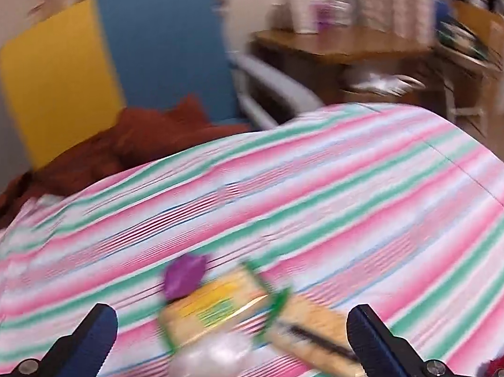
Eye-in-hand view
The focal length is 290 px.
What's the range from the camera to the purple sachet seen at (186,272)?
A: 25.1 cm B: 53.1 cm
A
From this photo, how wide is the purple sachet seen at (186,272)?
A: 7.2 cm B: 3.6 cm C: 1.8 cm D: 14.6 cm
B
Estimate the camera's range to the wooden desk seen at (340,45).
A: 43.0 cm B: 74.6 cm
B
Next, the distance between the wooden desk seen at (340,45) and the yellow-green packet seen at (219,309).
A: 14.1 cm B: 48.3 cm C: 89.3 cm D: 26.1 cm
C
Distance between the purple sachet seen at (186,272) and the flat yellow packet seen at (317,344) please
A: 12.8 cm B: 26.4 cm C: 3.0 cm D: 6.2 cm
A
